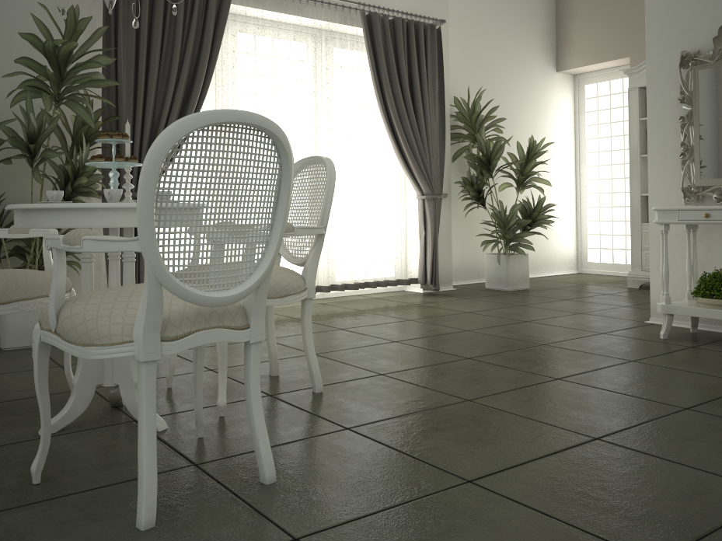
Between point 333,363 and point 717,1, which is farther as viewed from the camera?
point 717,1

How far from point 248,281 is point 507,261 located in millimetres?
5183

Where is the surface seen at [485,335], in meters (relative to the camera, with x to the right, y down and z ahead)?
(0.79, 0.41, 4.43)

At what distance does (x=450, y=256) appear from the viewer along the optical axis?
6987 millimetres

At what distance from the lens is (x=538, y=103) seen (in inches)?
320

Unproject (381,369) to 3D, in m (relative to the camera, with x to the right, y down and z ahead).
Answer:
(0.11, 0.49, 3.51)

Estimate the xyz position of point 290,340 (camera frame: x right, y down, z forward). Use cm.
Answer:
(-44, 43, 431)

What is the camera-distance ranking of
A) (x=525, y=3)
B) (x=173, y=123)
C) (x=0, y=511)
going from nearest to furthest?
(x=173, y=123), (x=0, y=511), (x=525, y=3)

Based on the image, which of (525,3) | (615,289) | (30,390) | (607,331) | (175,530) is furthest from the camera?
(525,3)

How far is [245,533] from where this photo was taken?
69.4 inches

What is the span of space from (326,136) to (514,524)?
454cm

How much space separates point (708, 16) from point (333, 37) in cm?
299

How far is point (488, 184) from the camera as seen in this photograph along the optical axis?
23.5 ft

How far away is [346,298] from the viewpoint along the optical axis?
6.35 meters

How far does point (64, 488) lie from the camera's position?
6.73 ft

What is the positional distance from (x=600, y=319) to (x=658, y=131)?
4.55 ft

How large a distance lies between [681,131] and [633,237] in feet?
8.45

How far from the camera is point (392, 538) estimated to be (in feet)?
5.68

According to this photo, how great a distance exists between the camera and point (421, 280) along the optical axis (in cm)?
645

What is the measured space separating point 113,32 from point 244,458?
3.56 meters

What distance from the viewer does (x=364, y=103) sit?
6169 millimetres

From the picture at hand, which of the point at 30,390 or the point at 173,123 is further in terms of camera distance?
the point at 30,390

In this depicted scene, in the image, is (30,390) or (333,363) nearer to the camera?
(30,390)
